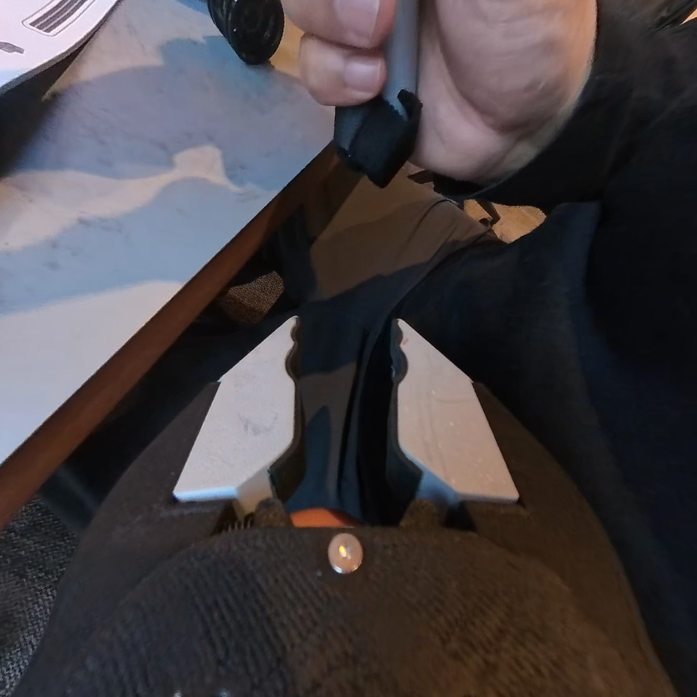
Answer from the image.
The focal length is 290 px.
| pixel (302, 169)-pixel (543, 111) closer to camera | pixel (543, 111) |
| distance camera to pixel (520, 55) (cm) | 10 |
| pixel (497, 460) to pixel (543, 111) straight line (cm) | 13 |
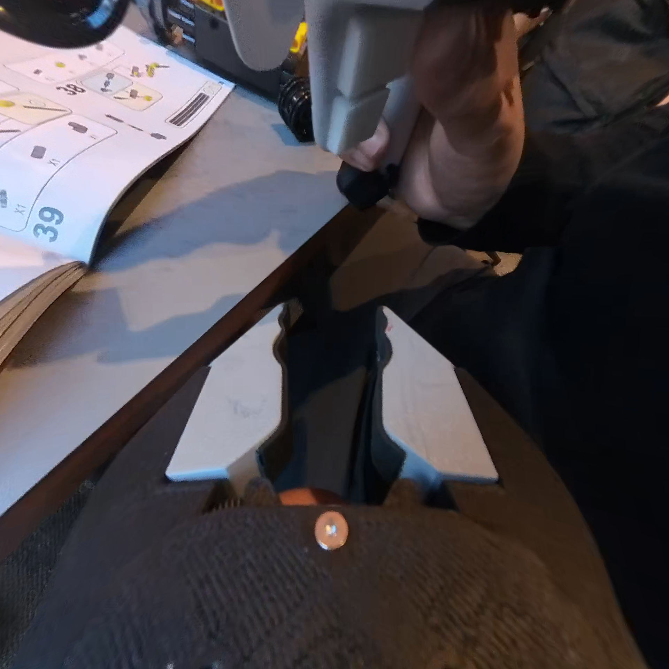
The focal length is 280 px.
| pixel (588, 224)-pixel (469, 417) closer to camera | pixel (469, 417) |
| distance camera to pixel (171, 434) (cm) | 7 |
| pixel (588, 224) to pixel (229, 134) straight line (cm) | 22 |
